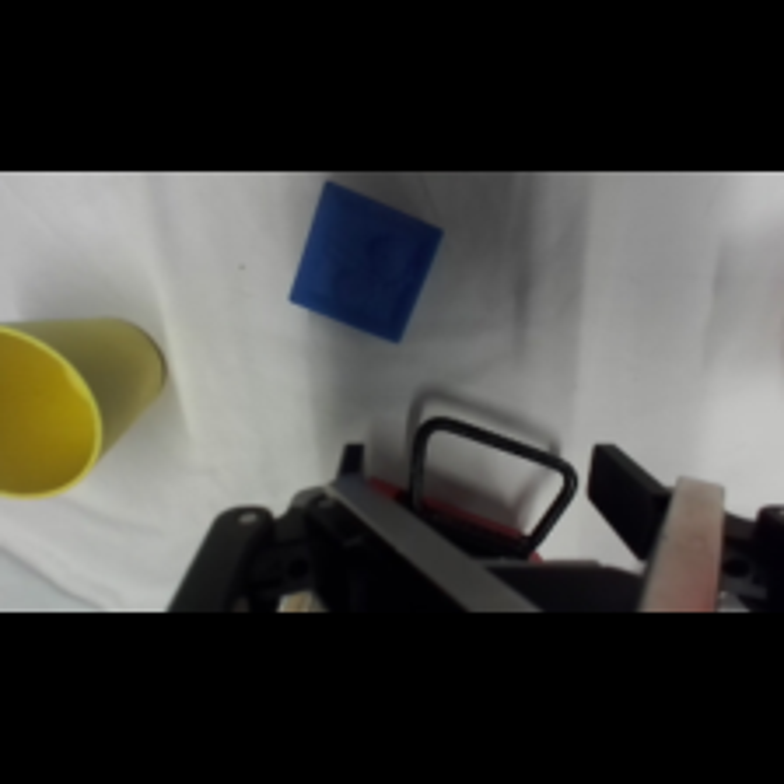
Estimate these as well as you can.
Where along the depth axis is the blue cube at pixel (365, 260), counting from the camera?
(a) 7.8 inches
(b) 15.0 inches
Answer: a
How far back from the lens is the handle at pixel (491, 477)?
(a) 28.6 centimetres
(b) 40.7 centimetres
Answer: a
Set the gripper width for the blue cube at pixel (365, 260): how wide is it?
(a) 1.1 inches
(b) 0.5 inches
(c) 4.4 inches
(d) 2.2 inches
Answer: d
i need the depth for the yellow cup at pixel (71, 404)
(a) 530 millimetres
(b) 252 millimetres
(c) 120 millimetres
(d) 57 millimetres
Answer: b
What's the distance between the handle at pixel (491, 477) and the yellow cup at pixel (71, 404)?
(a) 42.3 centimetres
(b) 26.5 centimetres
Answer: b
